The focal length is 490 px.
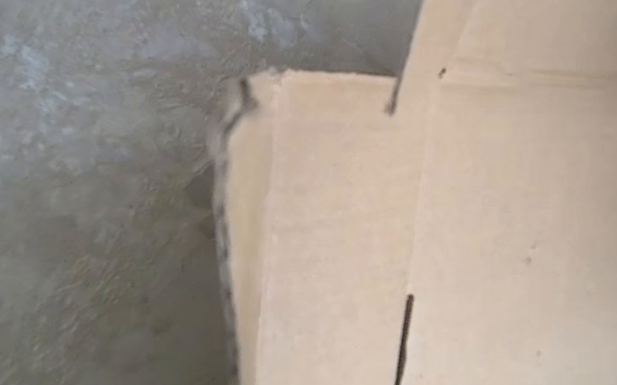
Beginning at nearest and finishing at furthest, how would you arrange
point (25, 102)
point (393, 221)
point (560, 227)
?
point (25, 102), point (393, 221), point (560, 227)

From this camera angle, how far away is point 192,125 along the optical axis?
5.38 inches

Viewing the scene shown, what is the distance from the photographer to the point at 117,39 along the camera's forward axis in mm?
125

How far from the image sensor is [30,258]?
110 millimetres

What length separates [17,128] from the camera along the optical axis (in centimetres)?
11.0

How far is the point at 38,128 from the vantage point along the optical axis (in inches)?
4.43

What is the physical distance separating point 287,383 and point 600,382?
17.1cm

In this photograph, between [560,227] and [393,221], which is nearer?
[393,221]

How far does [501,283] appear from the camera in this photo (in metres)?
0.171

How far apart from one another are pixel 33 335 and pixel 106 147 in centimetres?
4.6

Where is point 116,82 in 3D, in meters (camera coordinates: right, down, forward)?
(-0.052, -0.027, 0.124)

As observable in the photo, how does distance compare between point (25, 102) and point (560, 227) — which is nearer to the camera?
point (25, 102)

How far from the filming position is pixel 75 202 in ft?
0.383

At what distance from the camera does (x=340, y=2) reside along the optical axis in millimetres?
171

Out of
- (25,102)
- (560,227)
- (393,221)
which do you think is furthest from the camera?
(560,227)

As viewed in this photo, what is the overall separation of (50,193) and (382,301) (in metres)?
0.089

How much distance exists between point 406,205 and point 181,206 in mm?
61

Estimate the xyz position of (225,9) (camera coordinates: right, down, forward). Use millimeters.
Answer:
(-26, -51, 145)

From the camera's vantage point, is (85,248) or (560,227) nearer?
(85,248)

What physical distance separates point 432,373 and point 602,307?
0.330ft

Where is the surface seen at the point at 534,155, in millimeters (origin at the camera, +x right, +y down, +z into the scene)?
(71, -11, 168)

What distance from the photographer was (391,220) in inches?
5.16

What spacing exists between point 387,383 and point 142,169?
0.088m
